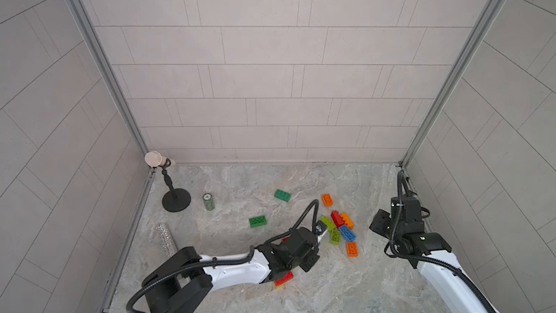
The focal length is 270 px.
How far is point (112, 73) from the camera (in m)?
0.903
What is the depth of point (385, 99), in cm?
100.3
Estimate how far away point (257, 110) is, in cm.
104.1
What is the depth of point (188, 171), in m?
1.182
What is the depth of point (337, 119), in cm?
107.1
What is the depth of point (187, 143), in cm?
115.0
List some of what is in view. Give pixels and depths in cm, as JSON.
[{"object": "small orange lego brick", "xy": [327, 201], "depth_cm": 106.3}, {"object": "dark green lego brick", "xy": [279, 194], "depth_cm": 108.7}, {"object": "black microphone stand", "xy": [177, 200], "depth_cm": 106.6}, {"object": "green camouflage can", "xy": [208, 198], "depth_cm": 100.8}, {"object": "red lego brick", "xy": [339, 222], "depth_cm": 98.8}]
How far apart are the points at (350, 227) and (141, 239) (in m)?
0.764
